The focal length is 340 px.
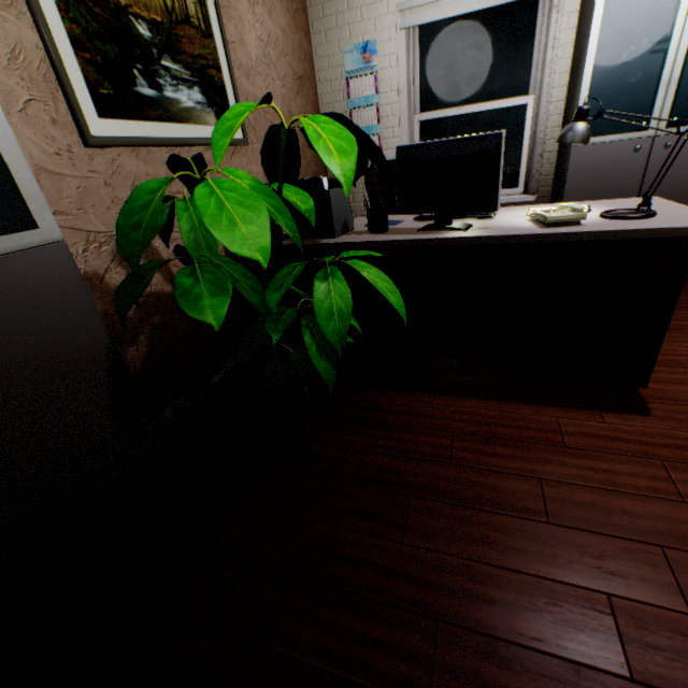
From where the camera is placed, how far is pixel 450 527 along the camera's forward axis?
130 cm

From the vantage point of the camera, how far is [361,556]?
1.24 metres

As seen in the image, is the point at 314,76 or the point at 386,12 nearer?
the point at 386,12

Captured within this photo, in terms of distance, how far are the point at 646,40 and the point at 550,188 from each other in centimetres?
117

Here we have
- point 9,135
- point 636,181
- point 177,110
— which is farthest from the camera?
point 636,181

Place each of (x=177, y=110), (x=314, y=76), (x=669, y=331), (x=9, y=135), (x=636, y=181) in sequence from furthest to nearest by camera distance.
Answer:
1. (x=314, y=76)
2. (x=636, y=181)
3. (x=669, y=331)
4. (x=177, y=110)
5. (x=9, y=135)

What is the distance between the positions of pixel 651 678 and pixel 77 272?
191 centimetres

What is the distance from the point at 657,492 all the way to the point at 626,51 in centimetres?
299

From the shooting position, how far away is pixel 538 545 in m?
1.21

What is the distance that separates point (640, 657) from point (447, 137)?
4.02 metres

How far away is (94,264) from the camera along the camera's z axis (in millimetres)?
1591

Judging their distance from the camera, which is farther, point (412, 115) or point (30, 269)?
point (412, 115)

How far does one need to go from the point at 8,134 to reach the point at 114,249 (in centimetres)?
88

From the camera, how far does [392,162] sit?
3.12 meters

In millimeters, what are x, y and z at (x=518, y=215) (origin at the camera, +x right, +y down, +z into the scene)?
(992, -730, 1954)

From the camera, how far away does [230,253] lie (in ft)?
8.15

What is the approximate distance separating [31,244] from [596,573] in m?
1.93

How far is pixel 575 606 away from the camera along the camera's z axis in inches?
40.9

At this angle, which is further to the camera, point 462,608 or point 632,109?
point 632,109

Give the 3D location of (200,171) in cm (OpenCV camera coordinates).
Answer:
(-58, -70, 140)

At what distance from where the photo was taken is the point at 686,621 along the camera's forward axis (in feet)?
3.21

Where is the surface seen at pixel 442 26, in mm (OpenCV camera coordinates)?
(923, -2980, 3227)

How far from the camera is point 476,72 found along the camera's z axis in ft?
10.8
